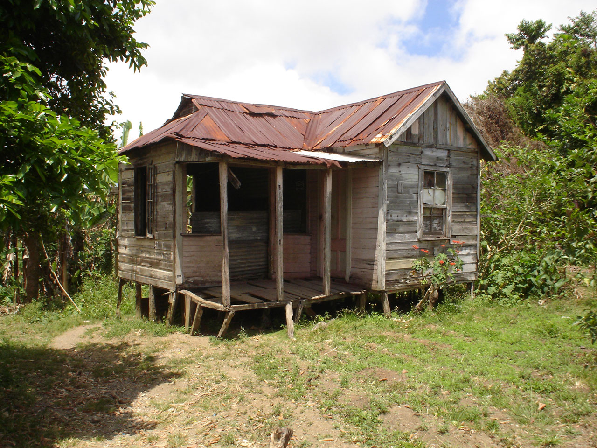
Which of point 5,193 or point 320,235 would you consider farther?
point 320,235

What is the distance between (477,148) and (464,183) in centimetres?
96

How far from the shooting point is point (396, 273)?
949 cm

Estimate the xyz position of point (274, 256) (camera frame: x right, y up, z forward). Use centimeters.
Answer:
(-53, -73, 1026)

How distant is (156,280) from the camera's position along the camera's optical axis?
948 centimetres

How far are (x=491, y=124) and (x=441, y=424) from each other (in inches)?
652

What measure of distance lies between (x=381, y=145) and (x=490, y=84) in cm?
1625

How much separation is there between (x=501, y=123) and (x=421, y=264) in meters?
12.1

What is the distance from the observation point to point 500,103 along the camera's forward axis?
1955 cm

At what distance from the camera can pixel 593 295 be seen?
9.87 metres

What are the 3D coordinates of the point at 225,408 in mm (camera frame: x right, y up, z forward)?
(-877, -2229, 5559)

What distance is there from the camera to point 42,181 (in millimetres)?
4844

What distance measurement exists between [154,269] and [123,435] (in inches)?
192

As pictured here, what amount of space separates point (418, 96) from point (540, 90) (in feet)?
35.6

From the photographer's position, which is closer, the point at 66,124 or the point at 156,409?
the point at 66,124

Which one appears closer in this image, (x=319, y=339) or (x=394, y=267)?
(x=319, y=339)

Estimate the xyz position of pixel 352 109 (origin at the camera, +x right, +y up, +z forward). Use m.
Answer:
(1.39, 2.92, 11.77)

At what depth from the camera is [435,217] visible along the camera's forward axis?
404 inches

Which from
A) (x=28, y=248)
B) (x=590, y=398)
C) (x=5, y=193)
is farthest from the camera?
(x=28, y=248)

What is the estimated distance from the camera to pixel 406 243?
31.6 ft

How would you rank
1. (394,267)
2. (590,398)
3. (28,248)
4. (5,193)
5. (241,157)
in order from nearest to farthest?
(5,193) < (590,398) < (241,157) < (394,267) < (28,248)

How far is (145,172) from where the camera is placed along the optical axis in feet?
33.3

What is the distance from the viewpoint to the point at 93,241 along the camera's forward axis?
1405cm
